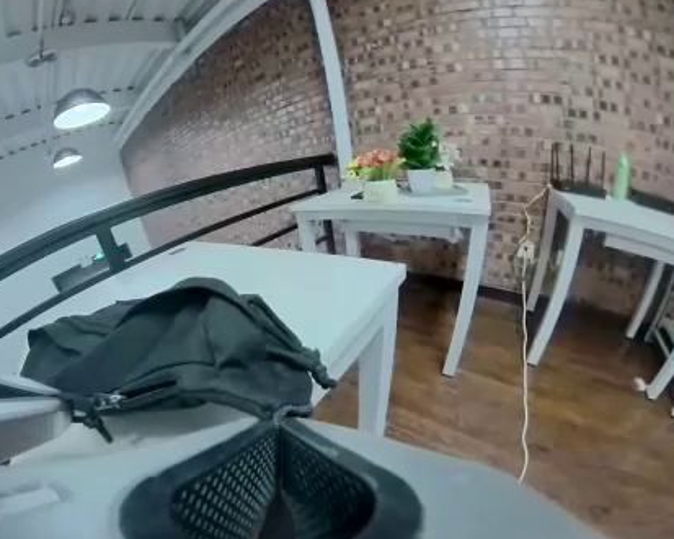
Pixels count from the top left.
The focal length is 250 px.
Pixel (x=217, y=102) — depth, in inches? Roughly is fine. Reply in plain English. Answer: The estimated depth of pixel (x=217, y=102) from the camera is 82 inches.
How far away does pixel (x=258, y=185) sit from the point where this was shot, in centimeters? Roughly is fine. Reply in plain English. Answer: The camera is separated from pixel (x=258, y=185) by 231 centimeters.
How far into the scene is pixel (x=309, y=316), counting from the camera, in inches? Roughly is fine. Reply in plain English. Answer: Seen from the camera, pixel (x=309, y=316) lies at a depth of 12 inches.
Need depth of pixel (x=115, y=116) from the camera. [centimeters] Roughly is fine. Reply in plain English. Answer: The range from the camera to pixel (x=115, y=116) is 325 centimeters.
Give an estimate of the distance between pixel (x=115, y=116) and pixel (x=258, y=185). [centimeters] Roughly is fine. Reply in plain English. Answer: The estimated distance from pixel (x=258, y=185) to pixel (x=115, y=116) is 417 centimeters.
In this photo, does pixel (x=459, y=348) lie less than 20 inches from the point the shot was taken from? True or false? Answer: False
